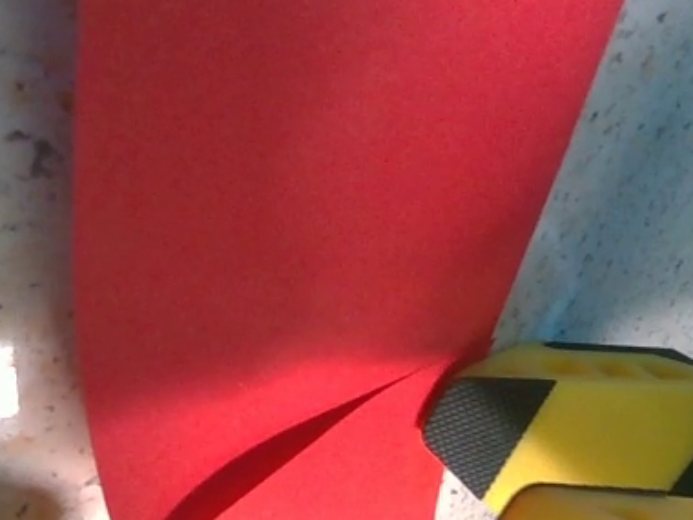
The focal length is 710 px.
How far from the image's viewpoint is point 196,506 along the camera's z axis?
0.10 m

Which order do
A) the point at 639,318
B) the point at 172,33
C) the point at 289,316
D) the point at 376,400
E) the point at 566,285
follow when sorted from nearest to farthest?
the point at 172,33 < the point at 289,316 < the point at 376,400 < the point at 566,285 < the point at 639,318

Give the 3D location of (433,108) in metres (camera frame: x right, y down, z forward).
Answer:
(0.011, -0.020, 0.099)

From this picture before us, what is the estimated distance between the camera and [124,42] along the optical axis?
6.5 centimetres

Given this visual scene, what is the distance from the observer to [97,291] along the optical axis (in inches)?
2.91

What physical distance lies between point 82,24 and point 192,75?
1.2 cm

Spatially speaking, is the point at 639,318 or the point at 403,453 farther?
the point at 639,318

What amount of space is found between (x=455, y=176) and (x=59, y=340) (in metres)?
0.06

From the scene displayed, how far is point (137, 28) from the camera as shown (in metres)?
0.07

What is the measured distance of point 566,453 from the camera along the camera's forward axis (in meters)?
0.15

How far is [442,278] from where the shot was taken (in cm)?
12.0

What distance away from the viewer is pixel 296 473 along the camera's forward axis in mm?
118

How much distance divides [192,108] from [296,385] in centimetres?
4.9

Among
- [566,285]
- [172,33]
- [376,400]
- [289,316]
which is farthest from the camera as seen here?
[566,285]

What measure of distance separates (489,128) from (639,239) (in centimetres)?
10.0

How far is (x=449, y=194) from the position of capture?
110 millimetres

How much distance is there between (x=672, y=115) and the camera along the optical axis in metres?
0.17

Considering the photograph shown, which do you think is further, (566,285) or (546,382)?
(566,285)

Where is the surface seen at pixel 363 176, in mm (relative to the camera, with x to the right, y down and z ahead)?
(2, -11, 94)

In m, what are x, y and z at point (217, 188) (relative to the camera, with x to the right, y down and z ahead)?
(-0.014, -0.008, 0.078)

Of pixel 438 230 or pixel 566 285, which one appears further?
pixel 566 285
